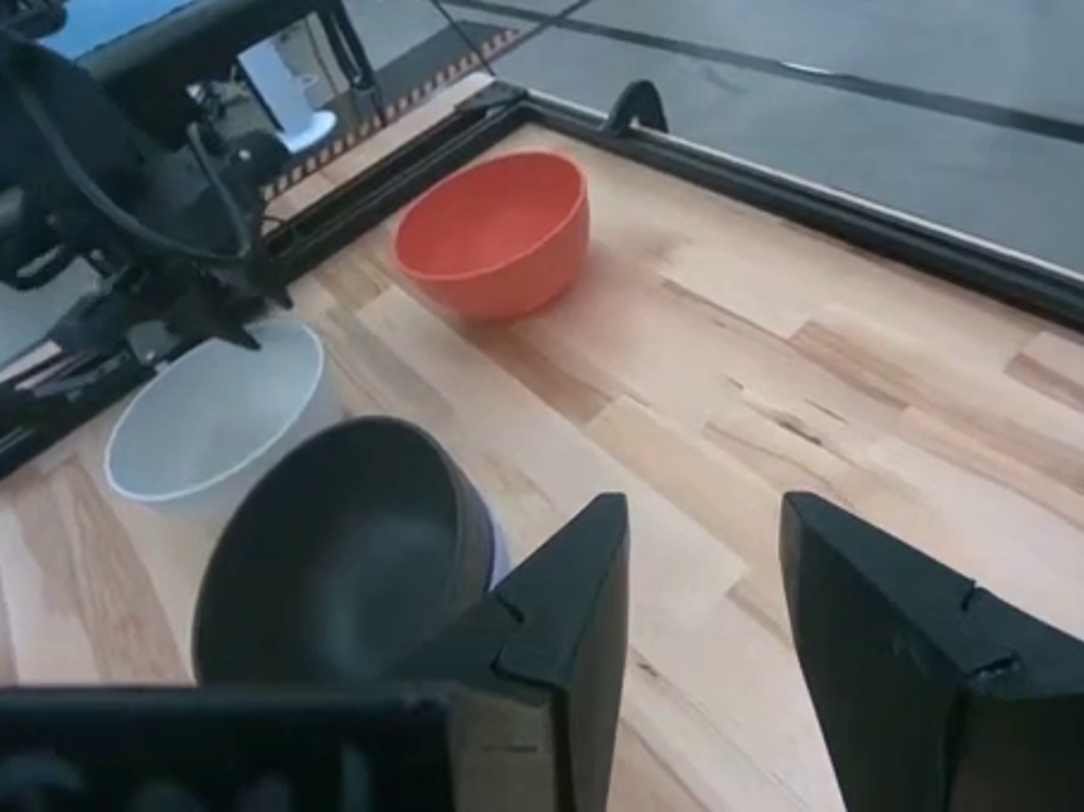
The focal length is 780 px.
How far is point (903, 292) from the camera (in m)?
0.495
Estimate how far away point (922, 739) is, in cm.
6.6
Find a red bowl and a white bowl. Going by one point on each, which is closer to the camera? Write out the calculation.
Red bowl: pixel (493, 235), depth ≈ 63.4 cm
White bowl: pixel (237, 402), depth ≈ 55.5 cm
Compare the depths: 55.5 < 63.4
Answer: white bowl
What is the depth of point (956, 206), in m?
1.817
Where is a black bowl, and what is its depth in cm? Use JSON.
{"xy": [354, 552], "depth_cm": 36.7}
